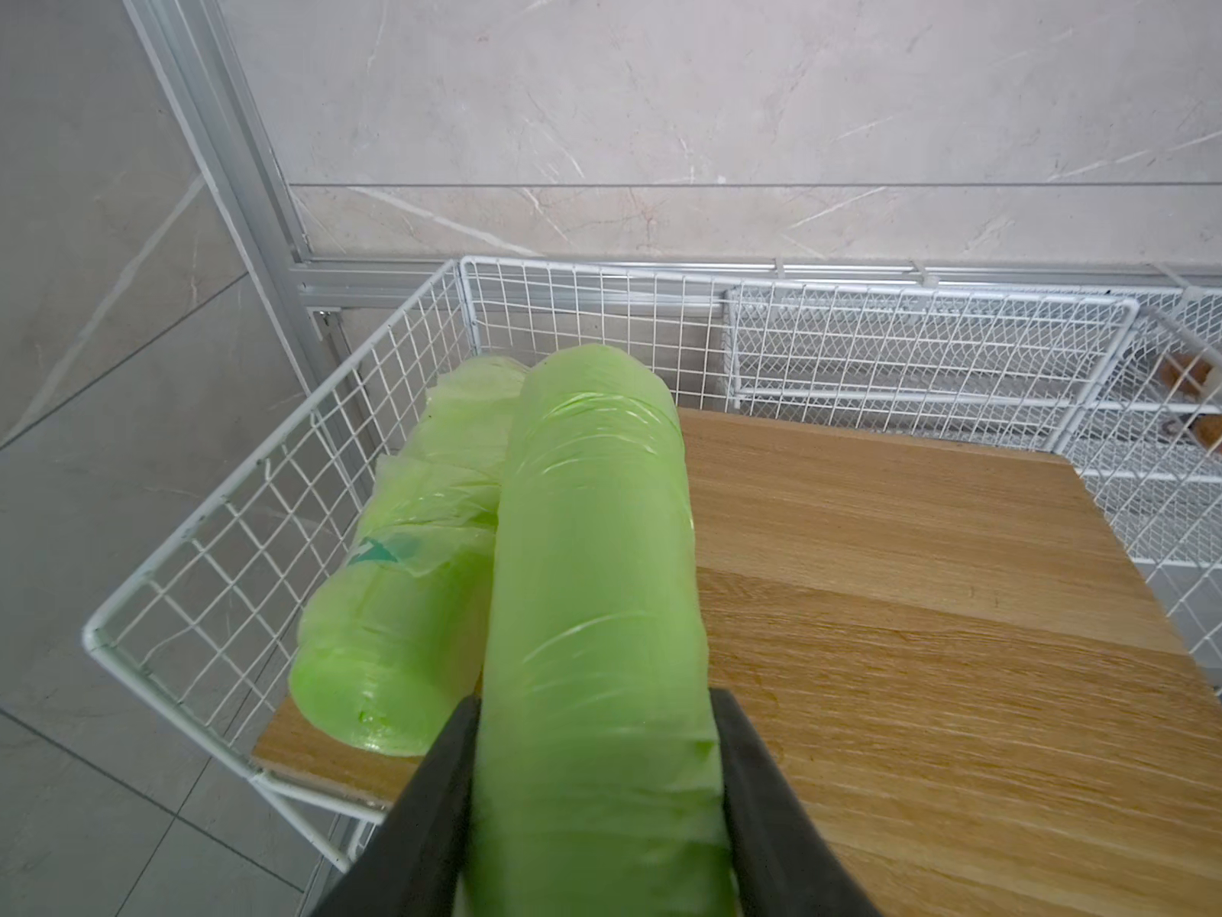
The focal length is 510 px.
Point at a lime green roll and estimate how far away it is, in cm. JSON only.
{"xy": [599, 832], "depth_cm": 6.6}
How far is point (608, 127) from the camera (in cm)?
33.1
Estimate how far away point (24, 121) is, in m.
0.256
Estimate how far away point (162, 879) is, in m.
0.350
